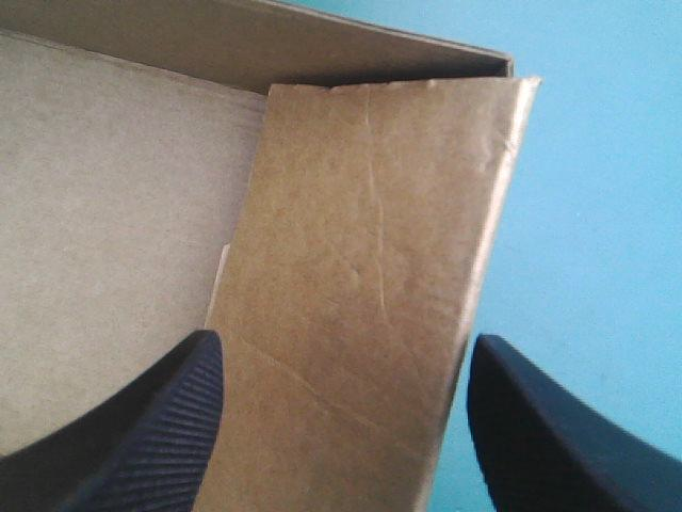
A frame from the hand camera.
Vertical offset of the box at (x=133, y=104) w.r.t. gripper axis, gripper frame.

Nudge it 4.5 cm up.

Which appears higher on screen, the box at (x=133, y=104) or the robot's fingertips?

The box at (x=133, y=104) is higher in the photo.

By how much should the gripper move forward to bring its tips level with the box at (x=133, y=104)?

Around 12.2 cm to go.

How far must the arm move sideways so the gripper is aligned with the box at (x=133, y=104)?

About 8.8 cm to the left.

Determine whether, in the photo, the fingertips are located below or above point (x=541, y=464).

In the photo, the fingertips are above point (x=541, y=464).

